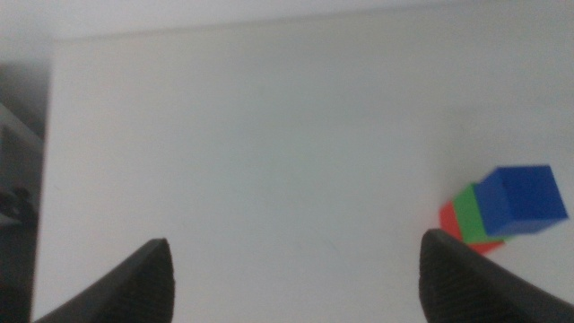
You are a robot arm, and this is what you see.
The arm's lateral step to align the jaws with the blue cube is twenty centimetres to the right.
